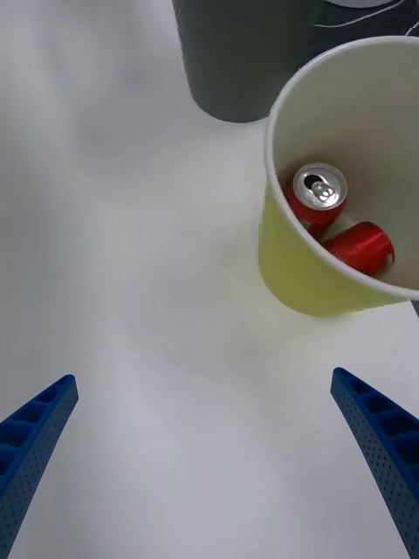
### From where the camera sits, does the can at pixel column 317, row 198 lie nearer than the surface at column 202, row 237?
yes

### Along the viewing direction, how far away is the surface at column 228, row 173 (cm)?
The depth is 50.2 cm.

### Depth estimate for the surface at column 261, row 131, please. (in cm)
Looks like 52.1 cm.

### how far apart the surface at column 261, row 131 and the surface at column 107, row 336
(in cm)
Around 37.5 cm, point to point.

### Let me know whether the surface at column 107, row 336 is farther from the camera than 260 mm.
yes

